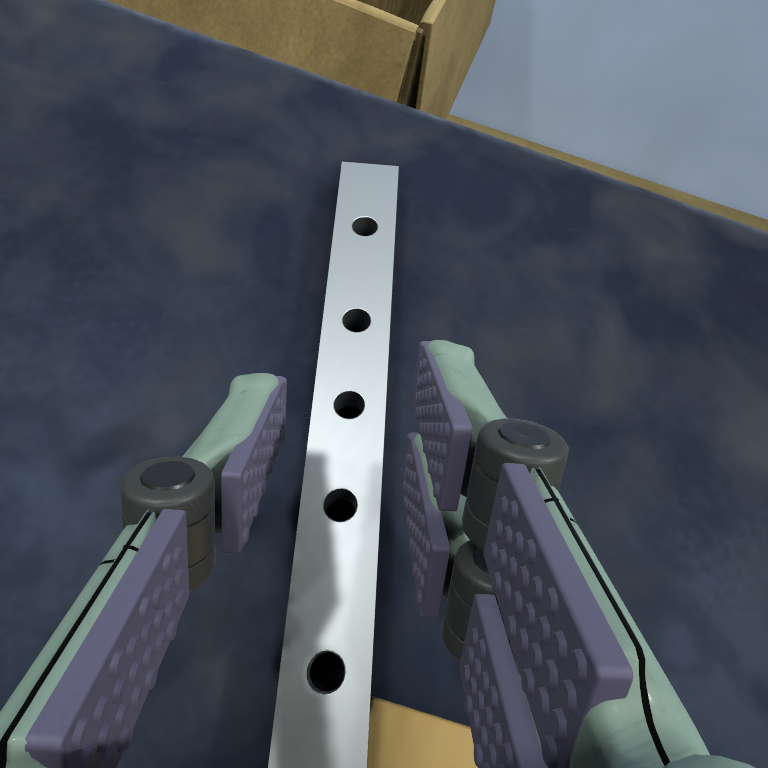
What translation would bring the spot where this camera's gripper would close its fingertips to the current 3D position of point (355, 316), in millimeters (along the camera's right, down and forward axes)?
(-1, -39, 71)

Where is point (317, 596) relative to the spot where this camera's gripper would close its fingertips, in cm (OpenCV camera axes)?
(-0.9, 4.4, 2.2)

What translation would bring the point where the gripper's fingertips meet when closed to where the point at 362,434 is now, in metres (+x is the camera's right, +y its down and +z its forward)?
(0.002, 0.001, 0.045)

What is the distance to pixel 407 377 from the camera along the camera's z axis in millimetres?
205

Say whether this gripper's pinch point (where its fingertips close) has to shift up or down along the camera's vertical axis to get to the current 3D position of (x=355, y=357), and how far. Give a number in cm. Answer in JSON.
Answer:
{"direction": "up", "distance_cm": 2.4}

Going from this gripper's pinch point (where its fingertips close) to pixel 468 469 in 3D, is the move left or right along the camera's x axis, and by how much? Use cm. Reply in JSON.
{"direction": "right", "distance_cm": 2.5}

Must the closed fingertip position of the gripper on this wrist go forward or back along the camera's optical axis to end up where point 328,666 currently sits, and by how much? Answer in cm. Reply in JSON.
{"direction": "forward", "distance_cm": 3.0}

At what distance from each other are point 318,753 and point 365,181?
19.6cm

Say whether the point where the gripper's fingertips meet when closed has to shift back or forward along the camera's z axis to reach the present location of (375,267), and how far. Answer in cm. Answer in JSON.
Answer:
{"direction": "forward", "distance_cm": 7.6}

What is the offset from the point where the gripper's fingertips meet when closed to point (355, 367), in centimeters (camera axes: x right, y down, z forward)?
(-0.1, -2.0, 5.6)

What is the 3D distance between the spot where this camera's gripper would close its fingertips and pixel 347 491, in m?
0.041

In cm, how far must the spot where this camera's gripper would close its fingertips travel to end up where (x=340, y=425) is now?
4.6

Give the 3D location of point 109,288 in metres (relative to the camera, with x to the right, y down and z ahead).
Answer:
(-0.100, -0.035, 0.200)

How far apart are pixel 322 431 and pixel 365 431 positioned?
0.014 meters

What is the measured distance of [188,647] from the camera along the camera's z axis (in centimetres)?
15.6

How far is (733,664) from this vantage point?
7.10 inches

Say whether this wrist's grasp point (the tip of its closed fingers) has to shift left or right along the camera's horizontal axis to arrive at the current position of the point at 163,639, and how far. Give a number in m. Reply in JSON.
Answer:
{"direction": "left", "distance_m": 0.023}

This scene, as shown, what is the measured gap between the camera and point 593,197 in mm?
265

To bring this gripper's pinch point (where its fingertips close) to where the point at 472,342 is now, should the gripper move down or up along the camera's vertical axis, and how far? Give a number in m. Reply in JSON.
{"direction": "up", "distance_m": 0.031}
